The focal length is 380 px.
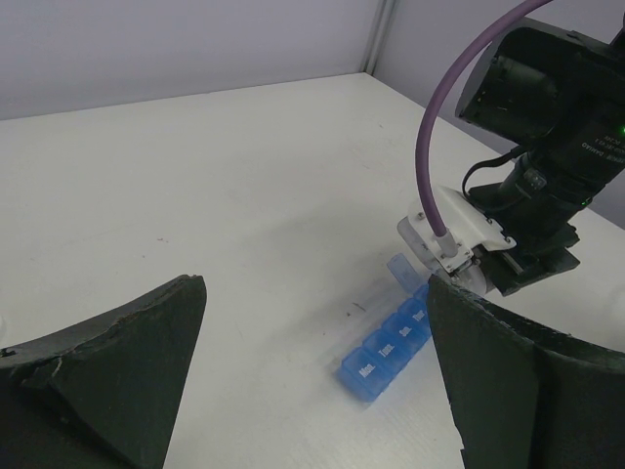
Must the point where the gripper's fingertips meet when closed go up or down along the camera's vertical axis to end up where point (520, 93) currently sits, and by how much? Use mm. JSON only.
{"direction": "up", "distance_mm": 109}

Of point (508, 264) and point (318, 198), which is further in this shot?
point (318, 198)

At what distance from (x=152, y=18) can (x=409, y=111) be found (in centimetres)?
48.0

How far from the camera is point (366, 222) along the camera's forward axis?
48.4 cm

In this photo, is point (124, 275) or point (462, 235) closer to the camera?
point (462, 235)

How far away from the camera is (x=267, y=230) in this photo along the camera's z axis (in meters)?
0.438

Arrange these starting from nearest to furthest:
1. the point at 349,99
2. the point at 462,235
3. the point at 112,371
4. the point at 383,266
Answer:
the point at 112,371 → the point at 462,235 → the point at 383,266 → the point at 349,99

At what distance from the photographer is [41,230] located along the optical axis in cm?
37.3

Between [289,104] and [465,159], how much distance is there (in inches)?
12.68

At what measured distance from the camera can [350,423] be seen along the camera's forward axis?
30.2 centimetres

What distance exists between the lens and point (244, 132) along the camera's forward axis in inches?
22.72

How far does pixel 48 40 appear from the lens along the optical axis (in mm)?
483

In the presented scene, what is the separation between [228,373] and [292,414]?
6.1cm

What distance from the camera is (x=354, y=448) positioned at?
11.36 inches

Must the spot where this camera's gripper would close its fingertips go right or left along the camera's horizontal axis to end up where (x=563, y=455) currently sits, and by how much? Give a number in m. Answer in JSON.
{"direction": "right", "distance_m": 0.046}

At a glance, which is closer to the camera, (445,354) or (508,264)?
(445,354)

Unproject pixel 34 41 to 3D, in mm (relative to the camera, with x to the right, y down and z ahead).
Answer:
(-348, -246, 474)

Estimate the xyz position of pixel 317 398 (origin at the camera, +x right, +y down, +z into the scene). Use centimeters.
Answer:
(0.4, 13.0, 31.0)

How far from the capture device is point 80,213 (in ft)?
1.307

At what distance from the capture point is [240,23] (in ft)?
2.088

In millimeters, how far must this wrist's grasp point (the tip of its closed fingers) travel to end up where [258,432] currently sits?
189

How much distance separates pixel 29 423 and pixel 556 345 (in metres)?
0.100

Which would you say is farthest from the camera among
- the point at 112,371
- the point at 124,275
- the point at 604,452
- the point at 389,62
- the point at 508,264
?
the point at 389,62

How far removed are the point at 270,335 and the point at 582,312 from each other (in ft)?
1.209

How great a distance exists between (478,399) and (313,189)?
1.399ft

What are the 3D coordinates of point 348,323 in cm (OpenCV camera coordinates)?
(3.4, 8.2, 36.9)

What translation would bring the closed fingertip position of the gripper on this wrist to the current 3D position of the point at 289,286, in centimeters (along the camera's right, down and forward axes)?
(-2.4, 3.1, 23.7)
